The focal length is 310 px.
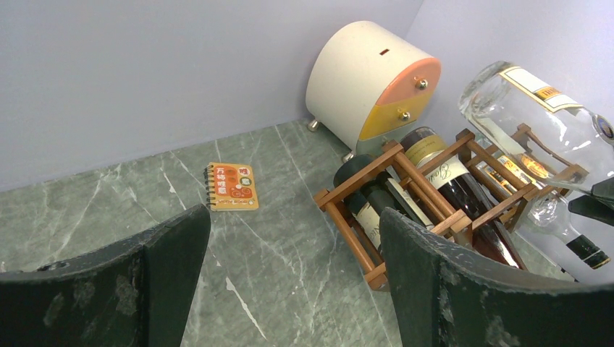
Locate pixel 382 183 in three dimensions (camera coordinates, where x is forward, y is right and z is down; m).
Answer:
(0.402, 0.098, 0.010)

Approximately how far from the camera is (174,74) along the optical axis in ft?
1.60

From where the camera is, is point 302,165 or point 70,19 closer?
point 70,19

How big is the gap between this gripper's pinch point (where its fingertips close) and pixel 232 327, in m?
0.32

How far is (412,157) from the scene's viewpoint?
0.50m

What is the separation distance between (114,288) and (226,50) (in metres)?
0.51

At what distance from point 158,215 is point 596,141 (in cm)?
56.0

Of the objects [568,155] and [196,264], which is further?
[568,155]

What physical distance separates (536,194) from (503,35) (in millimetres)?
439

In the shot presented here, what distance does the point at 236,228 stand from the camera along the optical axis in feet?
1.65

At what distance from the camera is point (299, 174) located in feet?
2.06

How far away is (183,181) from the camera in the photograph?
53.7cm

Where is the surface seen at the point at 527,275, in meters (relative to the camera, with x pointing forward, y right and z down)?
(0.071, 0.051, 0.023)

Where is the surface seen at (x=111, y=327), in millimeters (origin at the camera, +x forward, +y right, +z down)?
(74, -47, 36)

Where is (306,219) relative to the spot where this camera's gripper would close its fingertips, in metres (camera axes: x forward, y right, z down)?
(0.407, 0.007, 0.061)

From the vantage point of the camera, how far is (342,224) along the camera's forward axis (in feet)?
1.20

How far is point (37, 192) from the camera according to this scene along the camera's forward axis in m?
0.45

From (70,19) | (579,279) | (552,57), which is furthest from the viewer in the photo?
(579,279)

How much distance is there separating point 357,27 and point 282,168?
31.2 cm

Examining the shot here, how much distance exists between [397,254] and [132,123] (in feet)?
1.65

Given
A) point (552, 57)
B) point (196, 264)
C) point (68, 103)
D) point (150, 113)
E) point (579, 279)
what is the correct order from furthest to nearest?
1. point (579, 279)
2. point (552, 57)
3. point (150, 113)
4. point (68, 103)
5. point (196, 264)

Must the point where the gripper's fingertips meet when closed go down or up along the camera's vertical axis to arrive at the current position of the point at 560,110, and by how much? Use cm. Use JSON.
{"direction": "up", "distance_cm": 8.9}

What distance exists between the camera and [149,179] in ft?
1.71

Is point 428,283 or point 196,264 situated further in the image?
point 196,264

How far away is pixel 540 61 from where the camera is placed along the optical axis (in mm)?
625

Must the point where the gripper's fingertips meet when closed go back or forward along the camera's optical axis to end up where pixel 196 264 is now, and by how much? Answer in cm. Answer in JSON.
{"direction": "back", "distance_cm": 1.9}

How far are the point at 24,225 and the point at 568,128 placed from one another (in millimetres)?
672
